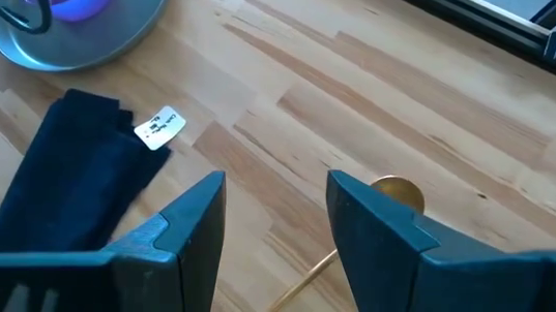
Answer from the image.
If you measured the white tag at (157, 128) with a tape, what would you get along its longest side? Around 5.0 cm long.
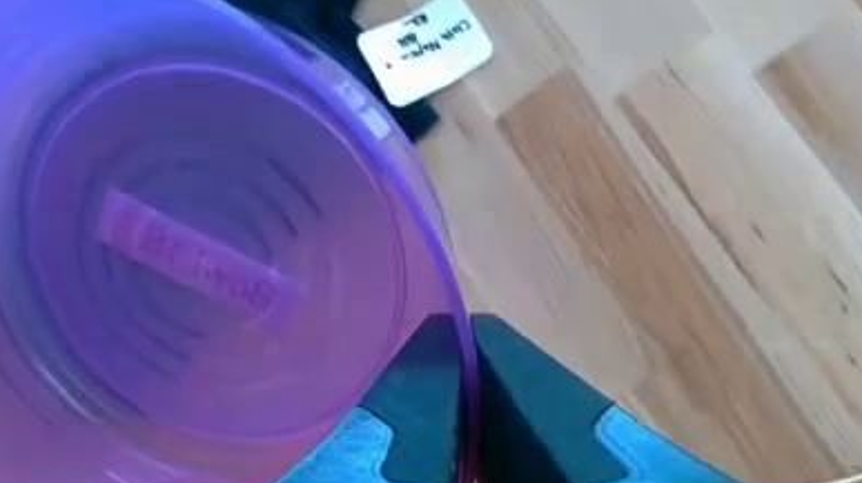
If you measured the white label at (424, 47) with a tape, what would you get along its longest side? Around 4.9 cm long.
